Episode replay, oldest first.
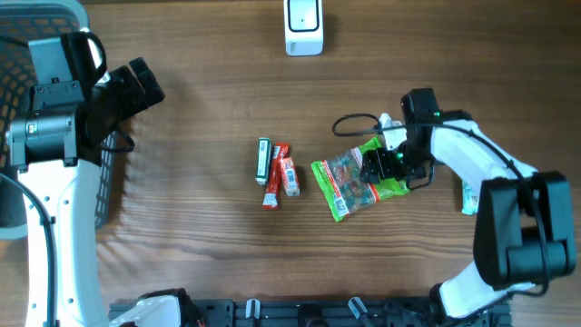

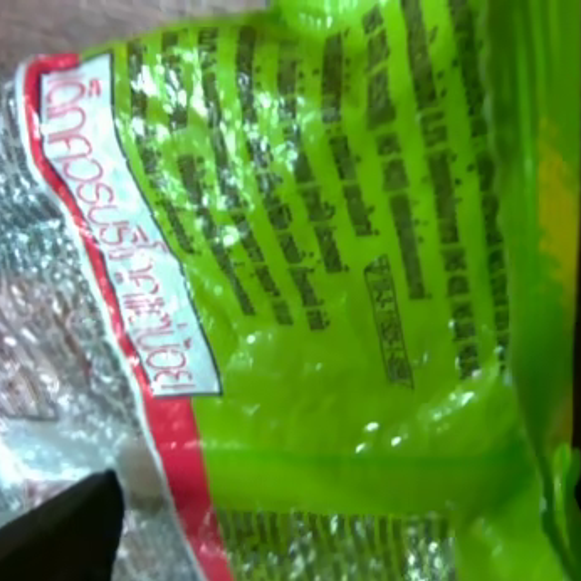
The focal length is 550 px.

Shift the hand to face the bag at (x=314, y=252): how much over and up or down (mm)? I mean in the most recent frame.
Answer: Left by 4 mm and up by 46 mm.
